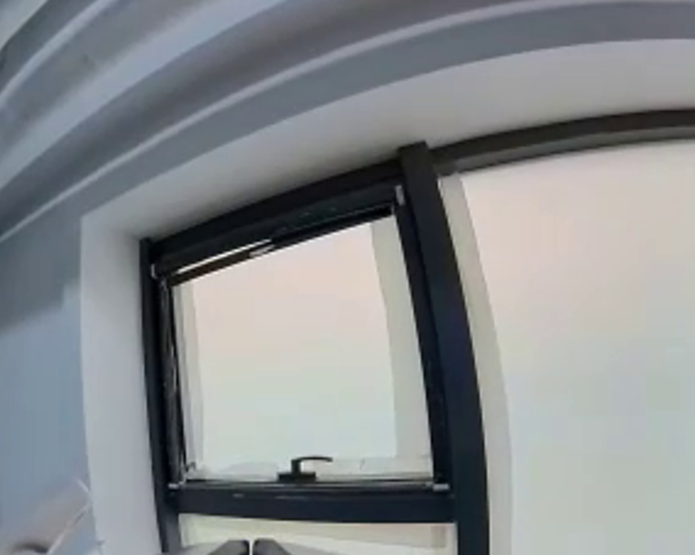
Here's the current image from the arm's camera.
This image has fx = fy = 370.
Operator: From the camera, how far is the surface at <444, 455>? Roughly is fine.
Robot: 82 centimeters
Operator: Compute the depth of the surface at <128, 358> in camera coordinates. Roughly is fine.
Robot: 100 centimeters
Operator: how far between the surface at <128, 358> and the surface at <363, 265>
Roughly is fine.
Robot: 78 centimeters
Operator: How far are the surface at <226, 426> and the surface at <79, 240> from each other? Roughly is fine.
Robot: 75 centimeters
Operator: What's the distance from my viewpoint to the surface at <79, 240>? Roughly is fine.
Robot: 95 centimeters
Operator: What depth would a depth sensor at the camera report for the surface at <174, 301>? Roughly is fine.
Robot: 119 centimeters
Operator: Say the depth of the surface at <363, 265>. Roughly is fine.
Robot: 108 centimeters
